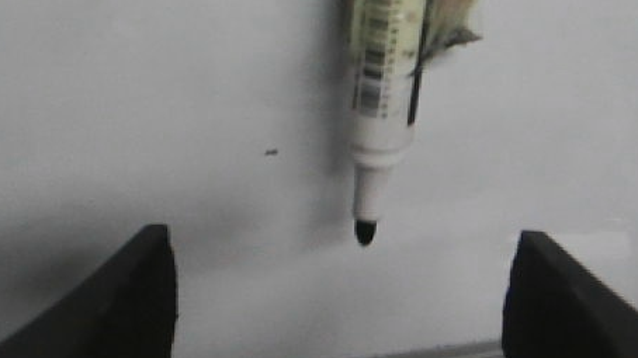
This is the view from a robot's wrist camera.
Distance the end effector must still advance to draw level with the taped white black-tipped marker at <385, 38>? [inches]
1.0 in

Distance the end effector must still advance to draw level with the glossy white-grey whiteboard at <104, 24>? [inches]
1.8 in

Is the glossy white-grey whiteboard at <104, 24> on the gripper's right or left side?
left

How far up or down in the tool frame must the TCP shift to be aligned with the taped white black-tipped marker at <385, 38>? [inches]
up by 1.3 in

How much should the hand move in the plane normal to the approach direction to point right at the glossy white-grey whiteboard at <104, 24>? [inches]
left by 2.0 in; up by 1.2 in

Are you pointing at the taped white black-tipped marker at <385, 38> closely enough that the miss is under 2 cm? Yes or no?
no

